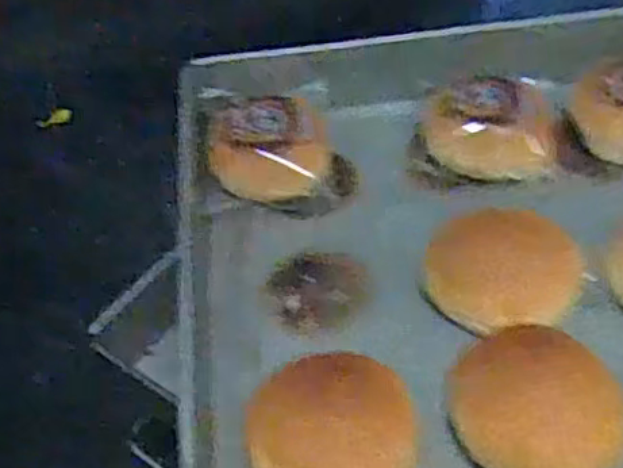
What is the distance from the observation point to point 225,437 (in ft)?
1.593

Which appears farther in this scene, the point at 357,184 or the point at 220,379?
the point at 357,184

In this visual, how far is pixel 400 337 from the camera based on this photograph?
0.535 m

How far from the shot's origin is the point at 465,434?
478 millimetres

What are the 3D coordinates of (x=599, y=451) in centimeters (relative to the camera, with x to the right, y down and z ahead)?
(16.1, 12.1, 46.0)

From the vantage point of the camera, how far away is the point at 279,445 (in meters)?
0.450

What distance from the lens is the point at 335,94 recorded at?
0.693 metres

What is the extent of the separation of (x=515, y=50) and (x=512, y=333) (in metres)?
0.300

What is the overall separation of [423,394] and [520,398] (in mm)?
58

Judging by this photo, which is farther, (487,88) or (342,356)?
(487,88)

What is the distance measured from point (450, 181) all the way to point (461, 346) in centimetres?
14.9

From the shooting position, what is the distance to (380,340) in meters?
0.536

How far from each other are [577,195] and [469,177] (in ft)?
0.274

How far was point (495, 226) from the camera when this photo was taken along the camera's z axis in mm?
532

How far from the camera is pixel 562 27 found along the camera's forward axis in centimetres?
69.2

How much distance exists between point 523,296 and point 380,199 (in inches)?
5.53

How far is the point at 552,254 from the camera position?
0.529m

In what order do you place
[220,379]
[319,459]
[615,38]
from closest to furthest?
[319,459] < [220,379] < [615,38]

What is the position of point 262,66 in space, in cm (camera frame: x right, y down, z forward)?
(-4.0, -13.7, 67.3)

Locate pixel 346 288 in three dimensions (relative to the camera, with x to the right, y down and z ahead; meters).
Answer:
(0.024, 0.038, 0.571)

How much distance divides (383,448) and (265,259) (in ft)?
0.581

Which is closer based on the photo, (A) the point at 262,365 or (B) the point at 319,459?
(B) the point at 319,459

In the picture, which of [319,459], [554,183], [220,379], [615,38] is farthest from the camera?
[615,38]
